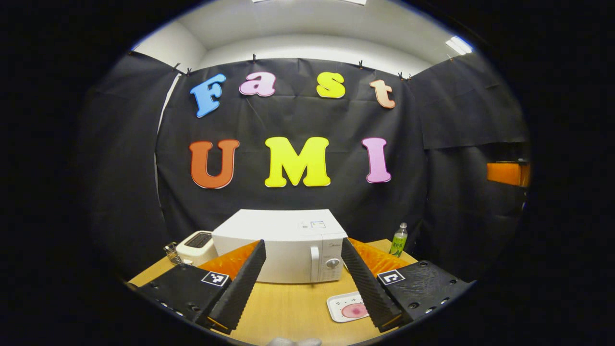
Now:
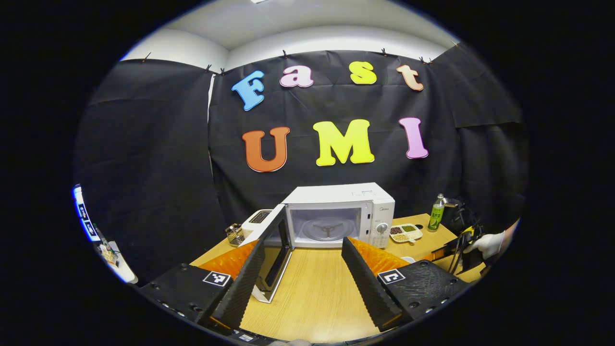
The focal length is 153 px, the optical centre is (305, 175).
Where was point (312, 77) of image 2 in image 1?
[274, 85]
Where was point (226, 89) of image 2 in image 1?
[185, 91]
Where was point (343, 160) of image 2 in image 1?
[295, 182]
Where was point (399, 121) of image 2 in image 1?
[363, 141]
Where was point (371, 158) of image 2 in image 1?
[326, 182]
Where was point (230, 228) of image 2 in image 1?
[166, 247]
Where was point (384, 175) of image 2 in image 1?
[340, 200]
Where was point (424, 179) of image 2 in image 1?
[384, 204]
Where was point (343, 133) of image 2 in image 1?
[297, 152]
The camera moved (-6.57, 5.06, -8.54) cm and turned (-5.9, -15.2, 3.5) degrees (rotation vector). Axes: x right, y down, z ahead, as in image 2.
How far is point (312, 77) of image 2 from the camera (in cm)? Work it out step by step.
Match in image 1: (274, 85)
Lens distortion: too large to triangulate
Depth ~ 80.3 cm
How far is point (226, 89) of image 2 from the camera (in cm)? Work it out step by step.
Match in image 1: (185, 91)
Lens distortion: too large to triangulate
Depth ~ 85.1 cm
